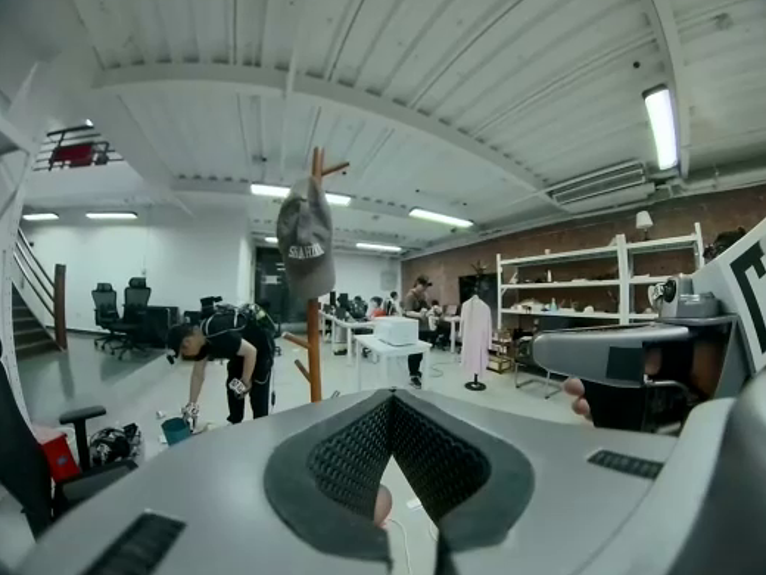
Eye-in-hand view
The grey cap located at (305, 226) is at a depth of 45.4 cm.
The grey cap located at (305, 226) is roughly 11.8 cm across.
